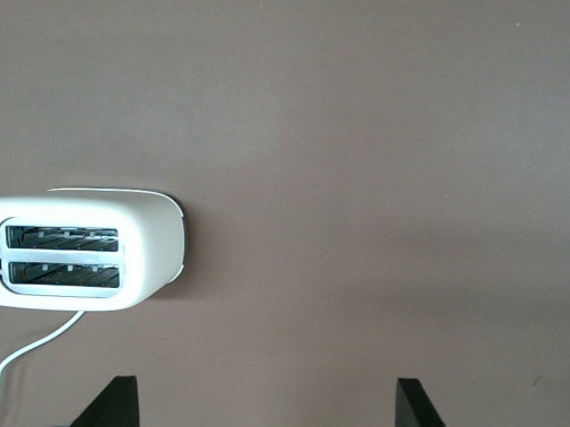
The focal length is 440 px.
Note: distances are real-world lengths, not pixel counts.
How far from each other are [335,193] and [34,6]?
19.30 inches

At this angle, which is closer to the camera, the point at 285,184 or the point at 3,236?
the point at 3,236

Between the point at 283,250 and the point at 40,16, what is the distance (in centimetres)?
46.9

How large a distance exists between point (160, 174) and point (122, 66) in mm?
157

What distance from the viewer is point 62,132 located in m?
0.64

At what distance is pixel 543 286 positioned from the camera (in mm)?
623

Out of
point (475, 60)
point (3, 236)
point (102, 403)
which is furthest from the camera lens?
point (475, 60)

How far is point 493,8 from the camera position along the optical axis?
592 millimetres

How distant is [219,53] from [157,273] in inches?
12.28

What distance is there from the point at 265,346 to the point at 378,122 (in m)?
0.37

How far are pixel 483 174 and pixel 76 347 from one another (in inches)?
25.98

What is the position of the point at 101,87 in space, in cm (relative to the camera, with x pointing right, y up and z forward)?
(-25.8, 17.7, 63.0)

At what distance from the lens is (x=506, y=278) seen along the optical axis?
625 mm

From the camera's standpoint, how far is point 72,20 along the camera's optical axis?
0.62m

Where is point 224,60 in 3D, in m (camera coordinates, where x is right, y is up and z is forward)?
(-0.083, 0.210, 0.618)

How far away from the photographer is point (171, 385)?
2.193 ft

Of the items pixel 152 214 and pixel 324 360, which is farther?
pixel 324 360

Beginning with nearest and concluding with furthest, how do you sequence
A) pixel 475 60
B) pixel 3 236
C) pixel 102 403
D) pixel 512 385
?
pixel 102 403, pixel 3 236, pixel 475 60, pixel 512 385

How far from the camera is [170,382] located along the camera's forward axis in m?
0.67

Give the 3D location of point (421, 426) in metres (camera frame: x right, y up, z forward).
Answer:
(0.037, -0.058, 0.115)

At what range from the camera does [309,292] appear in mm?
643

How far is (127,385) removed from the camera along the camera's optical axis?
147mm
